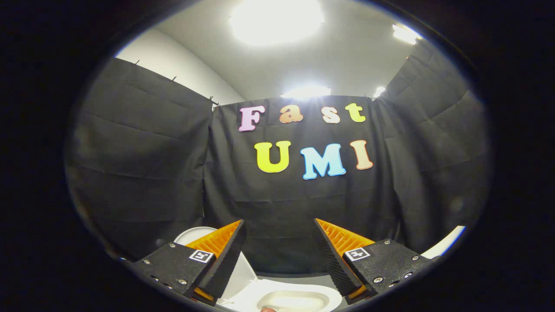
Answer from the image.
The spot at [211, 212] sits 43 inches from the camera.
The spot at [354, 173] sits 42 inches from the camera.
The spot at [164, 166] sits 32 inches from the camera.
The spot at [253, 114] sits 57 inches from the camera.
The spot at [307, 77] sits 97 inches from the camera.
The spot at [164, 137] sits 33 inches from the camera.
